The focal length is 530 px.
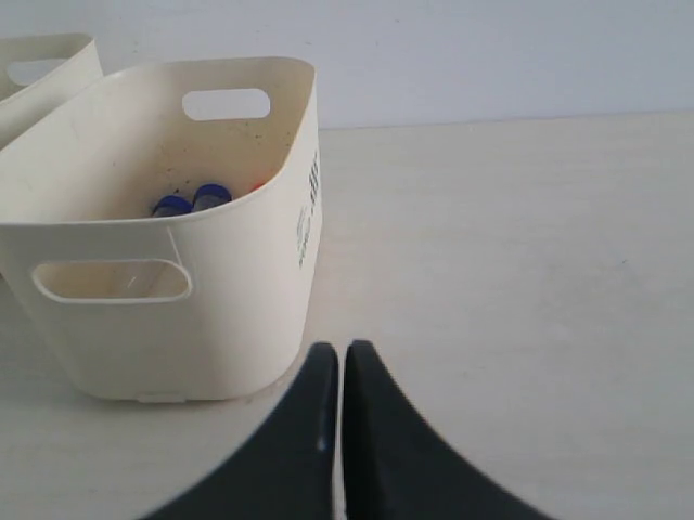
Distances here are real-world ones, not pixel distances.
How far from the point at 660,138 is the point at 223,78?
45.6 centimetres

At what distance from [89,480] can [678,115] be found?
26.38 inches

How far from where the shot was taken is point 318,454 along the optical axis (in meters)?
0.073

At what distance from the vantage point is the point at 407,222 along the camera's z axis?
0.479m

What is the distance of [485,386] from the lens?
0.326 m

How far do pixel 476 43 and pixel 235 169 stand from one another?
310 mm

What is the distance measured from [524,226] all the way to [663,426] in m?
0.200

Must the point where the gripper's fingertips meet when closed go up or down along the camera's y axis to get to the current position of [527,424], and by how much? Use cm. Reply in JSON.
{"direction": "down", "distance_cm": 7.3}

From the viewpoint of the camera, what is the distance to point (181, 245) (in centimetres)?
25.0

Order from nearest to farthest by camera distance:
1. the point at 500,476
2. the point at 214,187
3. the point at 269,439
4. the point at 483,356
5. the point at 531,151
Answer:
the point at 269,439 < the point at 500,476 < the point at 483,356 < the point at 214,187 < the point at 531,151

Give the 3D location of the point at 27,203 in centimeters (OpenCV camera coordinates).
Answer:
(-19.6, -2.1, 33.2)

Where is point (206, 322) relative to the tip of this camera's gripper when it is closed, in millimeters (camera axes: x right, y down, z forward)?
(-74, 14, 168)

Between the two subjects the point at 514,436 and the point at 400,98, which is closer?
the point at 514,436

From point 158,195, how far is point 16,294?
21.9 cm

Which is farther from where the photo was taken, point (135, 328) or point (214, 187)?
point (214, 187)

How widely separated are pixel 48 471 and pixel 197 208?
248mm

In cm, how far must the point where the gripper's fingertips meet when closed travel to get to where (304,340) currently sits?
25.2

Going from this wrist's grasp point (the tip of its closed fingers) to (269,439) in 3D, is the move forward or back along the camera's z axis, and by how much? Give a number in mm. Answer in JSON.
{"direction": "back", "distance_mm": 43}

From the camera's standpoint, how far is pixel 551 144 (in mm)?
582

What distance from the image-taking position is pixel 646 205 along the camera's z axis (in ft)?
1.547

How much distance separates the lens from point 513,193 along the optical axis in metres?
0.506

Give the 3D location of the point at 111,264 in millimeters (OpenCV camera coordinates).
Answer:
(-182, 22, 418)

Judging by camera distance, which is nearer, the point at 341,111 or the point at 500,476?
the point at 500,476

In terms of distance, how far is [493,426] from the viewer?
302mm

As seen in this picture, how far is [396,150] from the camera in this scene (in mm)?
602

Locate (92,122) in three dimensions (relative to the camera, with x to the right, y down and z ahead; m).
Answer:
(-0.191, -0.086, 0.408)

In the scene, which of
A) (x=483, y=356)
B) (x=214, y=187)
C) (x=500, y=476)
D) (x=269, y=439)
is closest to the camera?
(x=269, y=439)
